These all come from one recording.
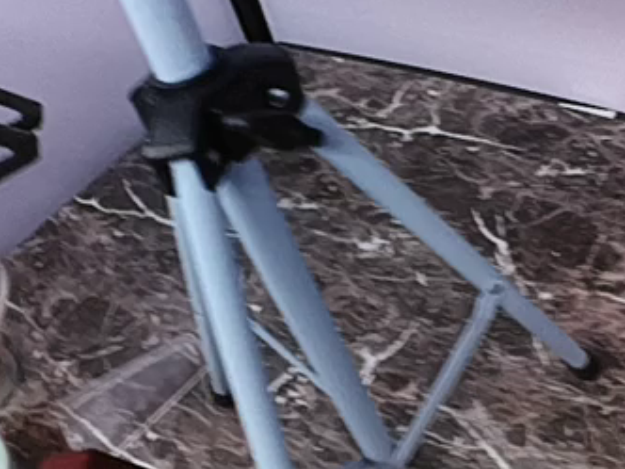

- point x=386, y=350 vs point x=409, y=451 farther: point x=386, y=350
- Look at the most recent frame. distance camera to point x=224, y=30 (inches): 36.2
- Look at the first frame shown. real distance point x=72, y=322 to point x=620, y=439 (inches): 19.4
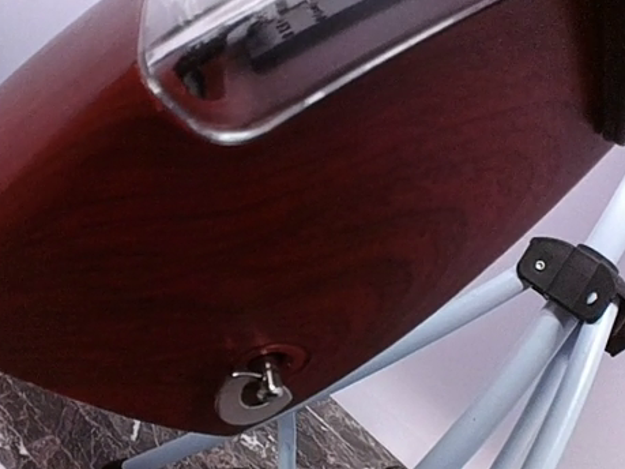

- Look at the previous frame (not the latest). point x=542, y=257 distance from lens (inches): 19.2
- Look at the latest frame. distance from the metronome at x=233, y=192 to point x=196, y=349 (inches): 1.5
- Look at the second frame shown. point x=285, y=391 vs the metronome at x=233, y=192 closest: metronome at x=233, y=192
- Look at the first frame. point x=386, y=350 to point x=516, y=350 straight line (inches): 3.8
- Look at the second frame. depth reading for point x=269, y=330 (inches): 3.6
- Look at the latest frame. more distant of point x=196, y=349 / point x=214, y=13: point x=196, y=349
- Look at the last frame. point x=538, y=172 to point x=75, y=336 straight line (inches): 3.6
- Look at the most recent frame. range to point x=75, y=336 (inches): 3.0
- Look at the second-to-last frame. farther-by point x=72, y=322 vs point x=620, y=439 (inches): 9.4
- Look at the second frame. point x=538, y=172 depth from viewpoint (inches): 3.3
